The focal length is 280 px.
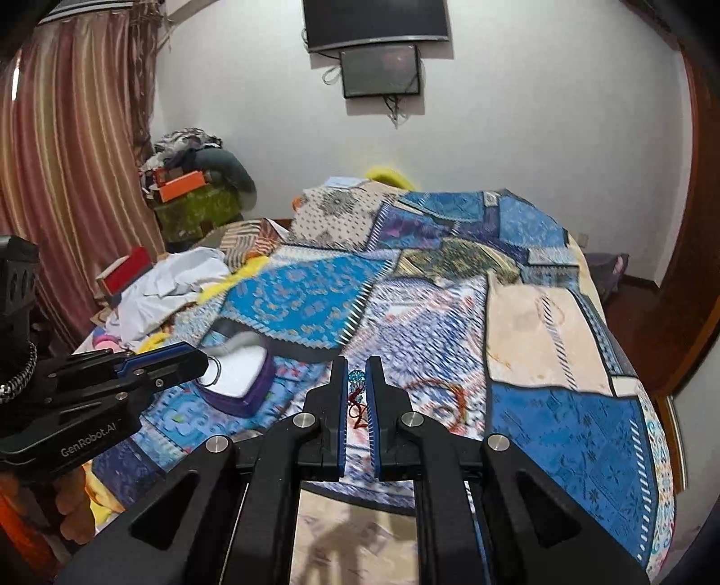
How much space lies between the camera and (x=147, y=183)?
1339 mm

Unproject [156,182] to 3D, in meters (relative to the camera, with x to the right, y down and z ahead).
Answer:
(-1.205, -0.720, 1.310)

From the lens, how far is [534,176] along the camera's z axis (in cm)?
114.6

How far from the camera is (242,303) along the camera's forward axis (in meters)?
0.394

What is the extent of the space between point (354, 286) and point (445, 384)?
227 millimetres

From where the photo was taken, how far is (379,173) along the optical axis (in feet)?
4.635

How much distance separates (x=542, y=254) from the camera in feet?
1.738

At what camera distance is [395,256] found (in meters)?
0.528

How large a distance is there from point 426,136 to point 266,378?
1.413 metres

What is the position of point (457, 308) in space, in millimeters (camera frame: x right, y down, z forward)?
(119, 11, 294)

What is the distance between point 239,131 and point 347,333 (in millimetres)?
1732

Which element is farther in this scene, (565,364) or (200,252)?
(200,252)

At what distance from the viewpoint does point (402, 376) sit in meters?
0.234

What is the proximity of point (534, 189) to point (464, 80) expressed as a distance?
68.5 centimetres

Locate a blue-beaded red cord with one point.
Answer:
[357, 392]

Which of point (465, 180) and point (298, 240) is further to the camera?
point (465, 180)

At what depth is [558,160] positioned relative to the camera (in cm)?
103.6

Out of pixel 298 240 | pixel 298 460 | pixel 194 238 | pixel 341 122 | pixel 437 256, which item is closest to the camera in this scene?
pixel 298 460
